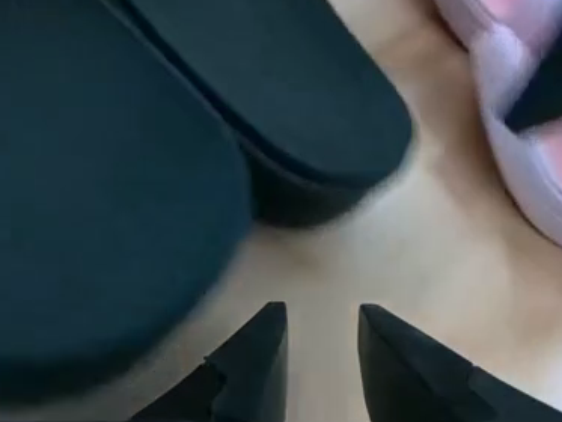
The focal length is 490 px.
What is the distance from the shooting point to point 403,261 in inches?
7.19

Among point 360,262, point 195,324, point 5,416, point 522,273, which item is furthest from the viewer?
point 522,273

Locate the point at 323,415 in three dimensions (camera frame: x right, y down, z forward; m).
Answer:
(0.012, 0.058, 0.135)

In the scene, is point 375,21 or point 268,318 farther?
point 375,21

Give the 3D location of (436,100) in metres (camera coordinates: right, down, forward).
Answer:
(0.079, -0.056, 0.252)

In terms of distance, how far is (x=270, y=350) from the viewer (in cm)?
7.9

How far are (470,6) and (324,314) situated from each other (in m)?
0.213

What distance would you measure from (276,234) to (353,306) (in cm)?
3.5

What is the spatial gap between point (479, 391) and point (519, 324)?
0.165 metres

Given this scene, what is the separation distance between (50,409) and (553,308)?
22.4cm

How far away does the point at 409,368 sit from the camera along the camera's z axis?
74 mm

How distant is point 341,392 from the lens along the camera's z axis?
0.142 meters

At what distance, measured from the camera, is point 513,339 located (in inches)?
7.90

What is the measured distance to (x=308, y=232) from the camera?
163 mm

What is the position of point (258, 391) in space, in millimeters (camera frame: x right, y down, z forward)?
(-3, 24, 65)

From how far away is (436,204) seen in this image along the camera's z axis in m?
0.212

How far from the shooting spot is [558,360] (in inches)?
8.45

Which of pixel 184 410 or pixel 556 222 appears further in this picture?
pixel 556 222

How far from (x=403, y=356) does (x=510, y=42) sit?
237mm

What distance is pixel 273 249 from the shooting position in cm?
15.2

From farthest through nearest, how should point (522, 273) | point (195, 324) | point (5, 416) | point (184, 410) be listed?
point (522, 273)
point (195, 324)
point (5, 416)
point (184, 410)

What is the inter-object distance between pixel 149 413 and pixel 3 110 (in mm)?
75

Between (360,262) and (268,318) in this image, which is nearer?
(268,318)
